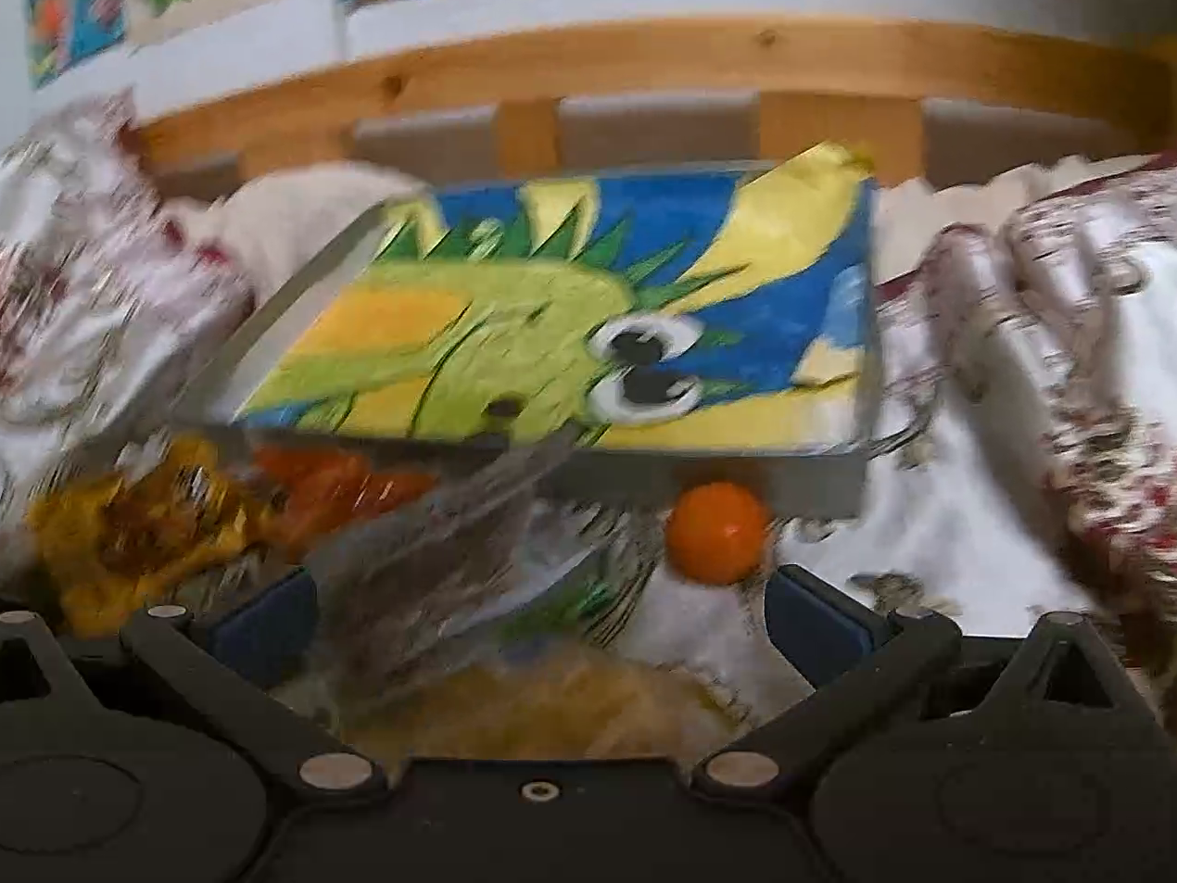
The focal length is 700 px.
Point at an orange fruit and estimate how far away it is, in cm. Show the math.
Location: (715, 524)
Endpoints: (706, 584), (726, 483)
Apparent size = √((726 − 706)² + (584 − 483)²) = 103 px
Actual size ≈ 3.4 cm
Distance = focal length × actual size ÷ apparent size = 700 × 3.4 ÷ 103 = 23.1 cm
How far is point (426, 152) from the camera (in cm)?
52.3
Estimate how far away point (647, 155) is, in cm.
47.6
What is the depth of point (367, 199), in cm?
51.9
